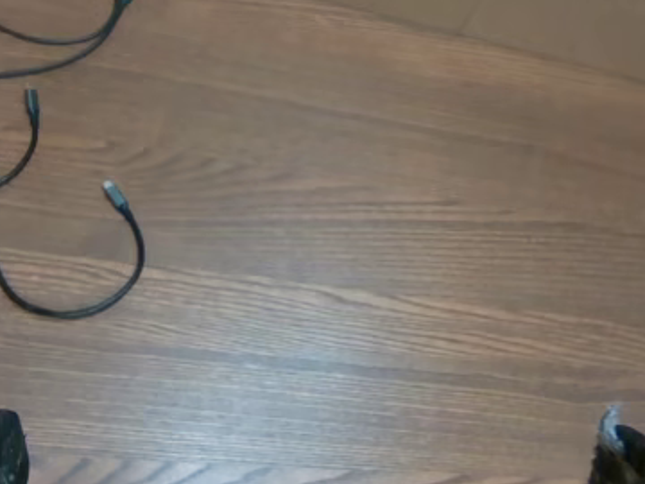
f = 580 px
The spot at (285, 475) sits 474 millimeters from the camera.
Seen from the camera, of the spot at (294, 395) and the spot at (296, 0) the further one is the spot at (296, 0).
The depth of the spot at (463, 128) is 697 millimeters.
